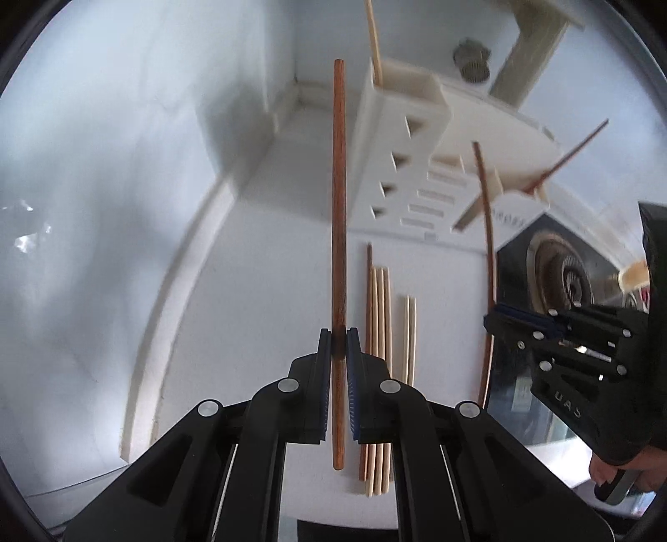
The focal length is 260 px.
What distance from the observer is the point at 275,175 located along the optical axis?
30.4cm

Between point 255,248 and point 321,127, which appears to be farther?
point 321,127

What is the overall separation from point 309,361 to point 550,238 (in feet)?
1.46

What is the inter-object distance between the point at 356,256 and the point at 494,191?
16.2cm

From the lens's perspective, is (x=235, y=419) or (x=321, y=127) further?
(x=321, y=127)

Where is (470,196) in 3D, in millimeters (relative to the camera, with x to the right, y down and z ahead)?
(121, -73, 207)

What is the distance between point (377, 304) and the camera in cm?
25.5

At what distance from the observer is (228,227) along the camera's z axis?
27.1 cm

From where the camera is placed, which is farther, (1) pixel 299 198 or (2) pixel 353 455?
(1) pixel 299 198

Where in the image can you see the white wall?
[124, 166]

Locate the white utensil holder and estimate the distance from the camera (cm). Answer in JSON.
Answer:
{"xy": [399, 138], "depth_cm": 16.1}

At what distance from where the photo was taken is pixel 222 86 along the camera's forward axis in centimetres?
17.9

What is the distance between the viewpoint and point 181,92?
133 mm

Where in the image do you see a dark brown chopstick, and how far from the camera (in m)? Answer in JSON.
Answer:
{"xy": [339, 187], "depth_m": 0.118}

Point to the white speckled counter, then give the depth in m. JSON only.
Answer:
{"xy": [259, 292], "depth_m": 0.250}

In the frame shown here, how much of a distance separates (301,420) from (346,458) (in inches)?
7.56

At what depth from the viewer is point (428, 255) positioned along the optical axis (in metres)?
0.29

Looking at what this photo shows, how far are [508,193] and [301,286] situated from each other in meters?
0.22

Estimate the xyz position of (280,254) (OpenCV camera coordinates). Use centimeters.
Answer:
(-6.1, -2.4, 26.7)

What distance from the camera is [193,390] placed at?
0.676ft

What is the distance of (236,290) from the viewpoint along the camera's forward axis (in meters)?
0.25
